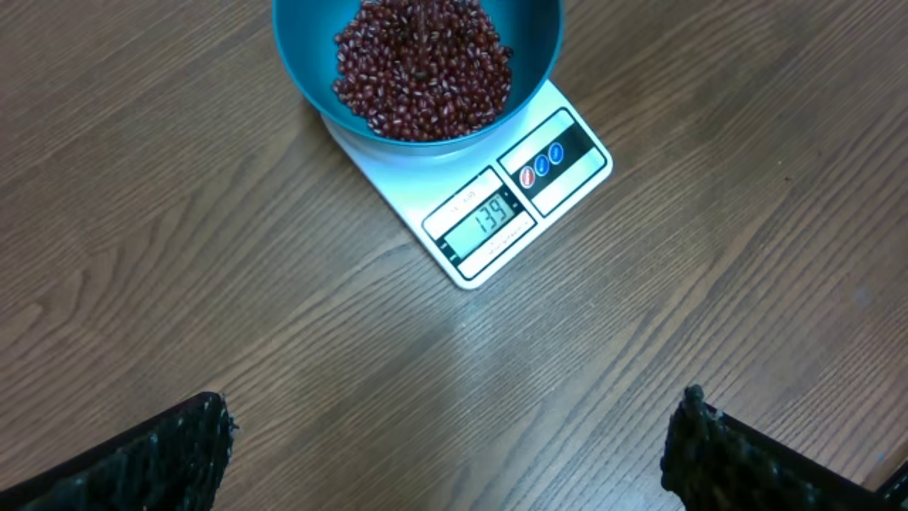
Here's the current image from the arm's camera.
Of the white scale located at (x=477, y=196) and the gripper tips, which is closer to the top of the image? the white scale located at (x=477, y=196)
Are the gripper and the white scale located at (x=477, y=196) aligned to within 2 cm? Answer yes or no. no
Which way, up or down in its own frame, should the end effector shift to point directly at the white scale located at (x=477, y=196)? down
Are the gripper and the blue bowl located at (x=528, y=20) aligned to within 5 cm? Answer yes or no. no
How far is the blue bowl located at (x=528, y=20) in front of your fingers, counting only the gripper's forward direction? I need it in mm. approximately 273 mm
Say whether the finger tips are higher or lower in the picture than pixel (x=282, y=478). higher
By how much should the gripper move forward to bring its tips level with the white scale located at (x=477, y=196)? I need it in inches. approximately 9.8 in
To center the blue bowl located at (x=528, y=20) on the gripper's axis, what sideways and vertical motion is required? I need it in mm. right by 48 mm / up by 79 mm
